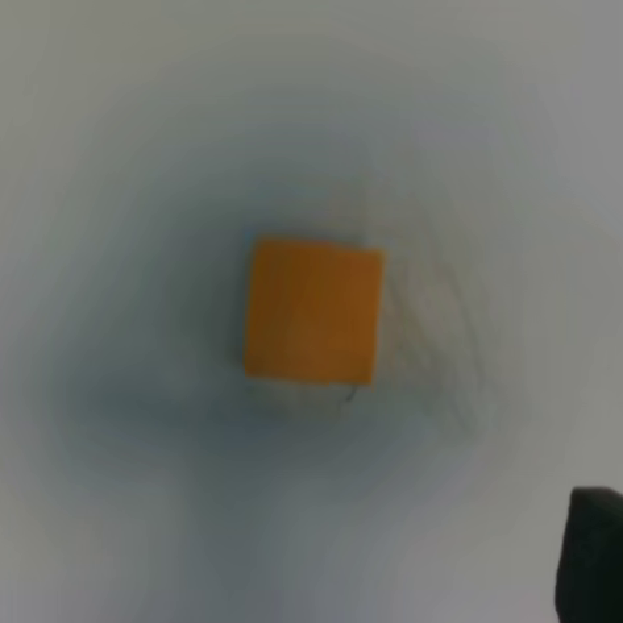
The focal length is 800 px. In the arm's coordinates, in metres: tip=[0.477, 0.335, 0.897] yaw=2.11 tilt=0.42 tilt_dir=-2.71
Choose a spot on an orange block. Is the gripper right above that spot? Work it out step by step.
Orange block: at (314, 303)
Where the gripper would land: (241, 415)
Offset right in the picture ~ 0.021 m
Offset up in the picture ~ 0.037 m
Picture right, in the arm's axes = (cos(yaw), sin(yaw)) = (cos(2.11), sin(2.11)) = (-0.513, 0.858)
Picture up, in the arm's axes = (-sin(yaw), cos(yaw)) = (-0.858, -0.513)
Move = offset right * picture right + offset up * picture up = 0.021 * (-0.513, 0.858) + 0.037 * (-0.858, -0.513) = (-0.043, -0.001) m
Goal = tip + move = (0.477, 0.335) + (-0.043, -0.001) = (0.434, 0.334) m
Length of the move = sqrt((-0.043)**2 + (-0.001)**2) = 0.043 m
Lined up (within 0.02 m)? 0.043 >= 0.02, so no
